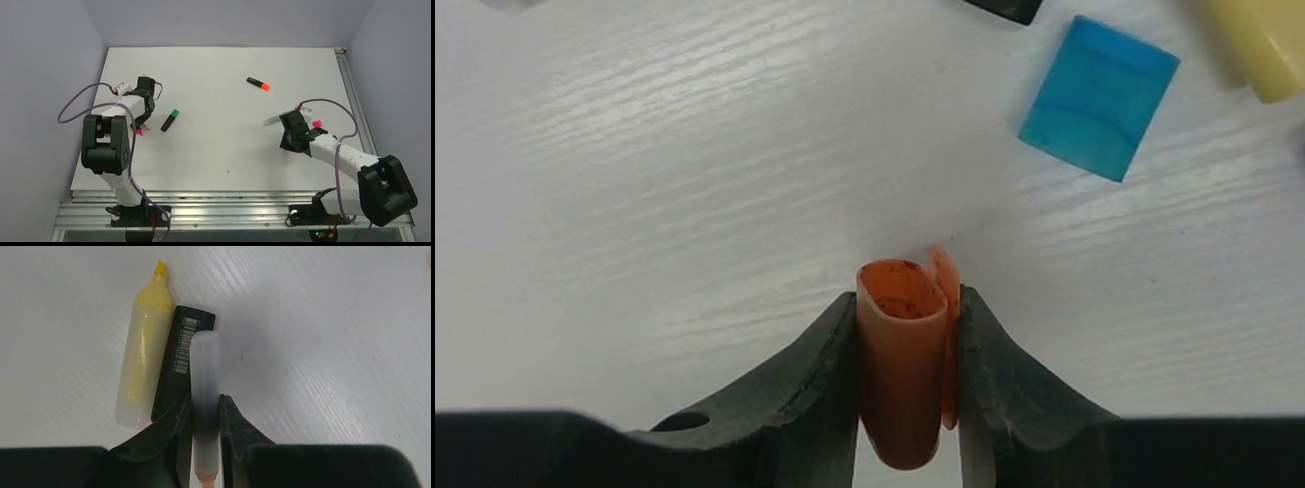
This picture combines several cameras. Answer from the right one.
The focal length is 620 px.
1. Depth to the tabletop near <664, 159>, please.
15.8 cm
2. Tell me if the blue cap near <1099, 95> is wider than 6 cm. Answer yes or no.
no
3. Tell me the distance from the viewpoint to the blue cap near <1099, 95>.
13.9 cm
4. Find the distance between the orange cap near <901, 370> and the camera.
12.4 cm
